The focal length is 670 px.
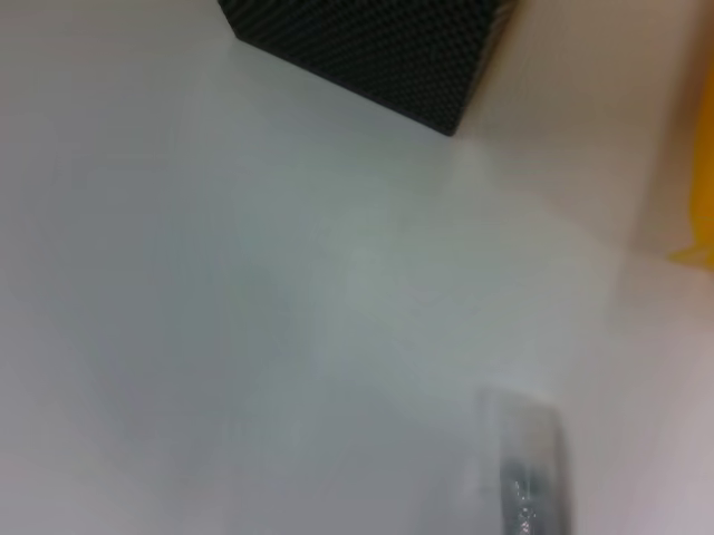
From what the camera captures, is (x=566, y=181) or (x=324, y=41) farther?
(x=566, y=181)

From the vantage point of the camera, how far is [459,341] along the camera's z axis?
19.0cm

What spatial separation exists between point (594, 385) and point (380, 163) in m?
0.086

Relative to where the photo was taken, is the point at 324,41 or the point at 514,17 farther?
the point at 514,17

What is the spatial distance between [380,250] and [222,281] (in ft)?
0.152

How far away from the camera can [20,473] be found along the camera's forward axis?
0.190 m

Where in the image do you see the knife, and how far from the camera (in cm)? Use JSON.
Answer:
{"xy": [531, 468], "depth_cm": 18.6}

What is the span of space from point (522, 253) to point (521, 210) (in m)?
0.013

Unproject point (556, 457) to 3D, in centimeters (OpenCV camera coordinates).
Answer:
(5.3, 5.2, 18.6)

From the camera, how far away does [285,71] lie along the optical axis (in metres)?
0.199

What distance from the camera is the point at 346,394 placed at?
0.189 metres

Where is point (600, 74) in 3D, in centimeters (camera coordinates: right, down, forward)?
(6.8, -5.6, 19.7)

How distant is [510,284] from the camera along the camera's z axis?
191 mm

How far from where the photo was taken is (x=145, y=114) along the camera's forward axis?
19.9 cm

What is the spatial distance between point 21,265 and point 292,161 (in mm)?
83

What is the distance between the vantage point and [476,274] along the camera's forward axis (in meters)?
0.192

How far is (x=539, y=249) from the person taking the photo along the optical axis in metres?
0.192
